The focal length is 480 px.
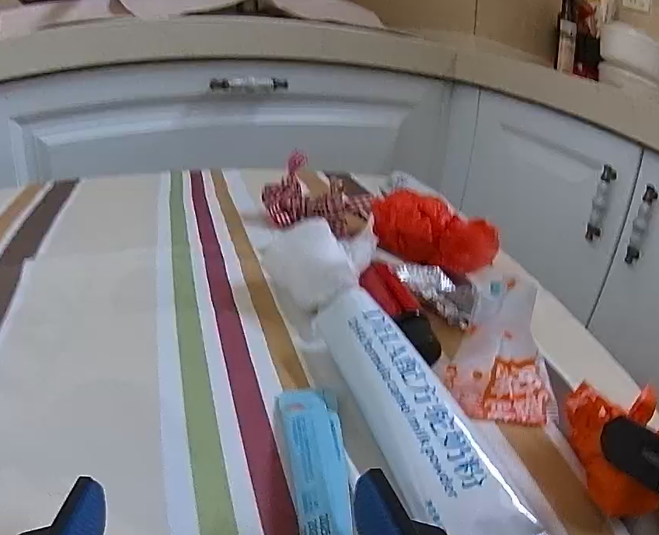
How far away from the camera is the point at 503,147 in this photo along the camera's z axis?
79.8 cm

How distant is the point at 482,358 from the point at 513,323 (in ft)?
0.068

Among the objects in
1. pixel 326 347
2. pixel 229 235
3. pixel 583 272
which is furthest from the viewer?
pixel 583 272

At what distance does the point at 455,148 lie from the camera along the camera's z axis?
2.962ft

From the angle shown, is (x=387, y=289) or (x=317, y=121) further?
(x=317, y=121)

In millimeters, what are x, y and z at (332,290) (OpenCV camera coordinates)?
(2, 11, 229)

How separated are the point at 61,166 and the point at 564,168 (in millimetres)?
752

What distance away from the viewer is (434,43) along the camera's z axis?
78.3cm

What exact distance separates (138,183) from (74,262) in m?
0.187

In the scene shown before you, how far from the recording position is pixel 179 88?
0.627m

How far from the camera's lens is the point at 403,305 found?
22.6 centimetres

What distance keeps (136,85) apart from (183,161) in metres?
0.139

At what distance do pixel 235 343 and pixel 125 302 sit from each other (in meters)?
0.070

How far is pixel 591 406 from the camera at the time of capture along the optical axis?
0.544ft

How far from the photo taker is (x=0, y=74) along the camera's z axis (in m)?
0.476

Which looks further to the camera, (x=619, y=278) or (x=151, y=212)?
(x=619, y=278)

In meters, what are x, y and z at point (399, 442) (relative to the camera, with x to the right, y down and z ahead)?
(0.026, 0.059, 0.155)

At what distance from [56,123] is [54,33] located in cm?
13.4

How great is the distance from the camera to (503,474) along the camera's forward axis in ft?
0.502

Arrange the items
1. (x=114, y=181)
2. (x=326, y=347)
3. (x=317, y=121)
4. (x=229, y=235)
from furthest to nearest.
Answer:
(x=317, y=121)
(x=114, y=181)
(x=229, y=235)
(x=326, y=347)

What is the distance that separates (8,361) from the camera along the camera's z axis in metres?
0.181

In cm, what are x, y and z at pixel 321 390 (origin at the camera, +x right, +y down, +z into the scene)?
(-0.3, 5.0, 19.0)

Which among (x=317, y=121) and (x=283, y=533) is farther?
(x=317, y=121)
